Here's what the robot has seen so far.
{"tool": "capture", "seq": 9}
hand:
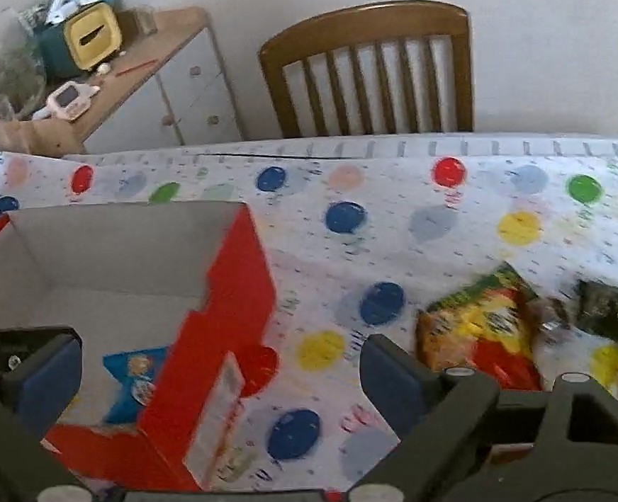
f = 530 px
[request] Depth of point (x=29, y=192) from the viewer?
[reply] About 701 mm.
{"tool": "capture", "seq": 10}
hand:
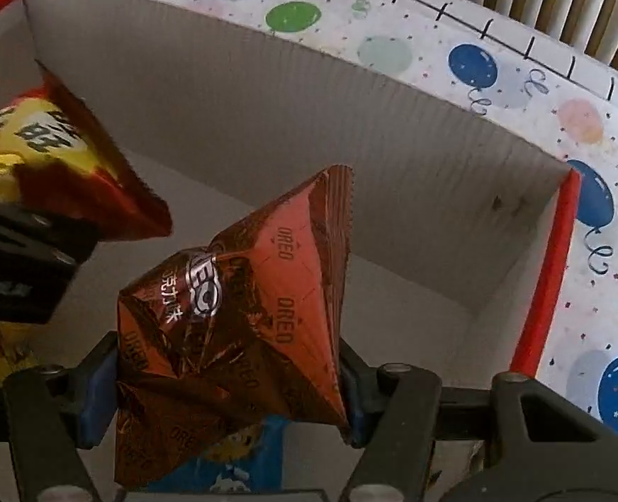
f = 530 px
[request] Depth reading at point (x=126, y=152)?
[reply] The camera is 288 mm from point (x=126, y=152).
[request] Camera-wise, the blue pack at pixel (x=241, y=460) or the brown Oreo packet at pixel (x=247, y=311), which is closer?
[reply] The brown Oreo packet is closer to the camera.
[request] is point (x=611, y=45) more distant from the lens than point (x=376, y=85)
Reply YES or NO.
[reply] YES
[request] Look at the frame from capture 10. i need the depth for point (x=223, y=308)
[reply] Approximately 120 mm.
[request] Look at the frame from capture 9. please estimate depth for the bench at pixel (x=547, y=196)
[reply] The camera is 509 mm from the bench at pixel (x=547, y=196).
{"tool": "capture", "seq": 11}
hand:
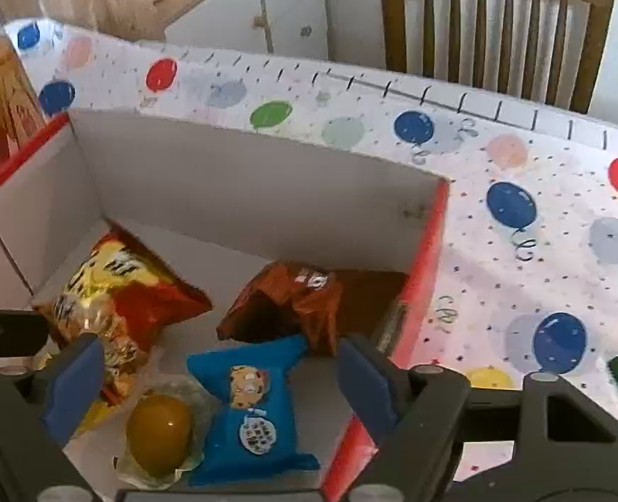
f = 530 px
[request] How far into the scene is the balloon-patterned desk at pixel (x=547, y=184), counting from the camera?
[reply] About 422 mm.
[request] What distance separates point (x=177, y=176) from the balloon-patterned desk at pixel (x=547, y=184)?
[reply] About 304 mm, straight-line.
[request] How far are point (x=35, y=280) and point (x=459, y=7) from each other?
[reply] My estimate is 865 mm.
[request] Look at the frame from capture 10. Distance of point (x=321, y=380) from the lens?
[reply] Roughly 107 mm from the viewpoint.
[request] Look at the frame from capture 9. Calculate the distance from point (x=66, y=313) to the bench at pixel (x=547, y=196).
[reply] I'd say 512 mm.
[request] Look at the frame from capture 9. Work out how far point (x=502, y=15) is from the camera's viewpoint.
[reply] 1065 mm or so.
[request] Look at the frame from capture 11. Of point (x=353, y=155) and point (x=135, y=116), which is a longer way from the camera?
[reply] point (x=135, y=116)
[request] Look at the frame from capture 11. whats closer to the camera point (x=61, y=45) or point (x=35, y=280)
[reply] Closer: point (x=35, y=280)
